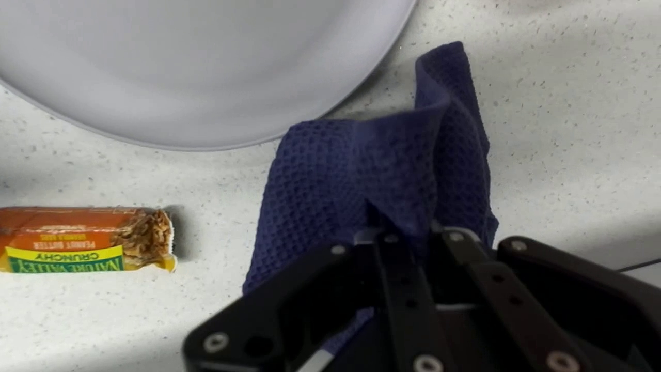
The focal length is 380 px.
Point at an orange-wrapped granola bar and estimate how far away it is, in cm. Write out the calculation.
Pixel: (85, 239)
Edges: (88, 207), (88, 272)
Size in the image = 272 − 207 = 65 px
Actual size ≈ 4.2 cm
Depth = focal length × actual size ÷ size in the image = 380 × 4.2 ÷ 65 = 24.6 cm
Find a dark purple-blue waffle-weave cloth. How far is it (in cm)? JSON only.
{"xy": [372, 171], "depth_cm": 12.9}
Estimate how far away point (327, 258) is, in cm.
11.6
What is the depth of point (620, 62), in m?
0.28
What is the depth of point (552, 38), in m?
0.26
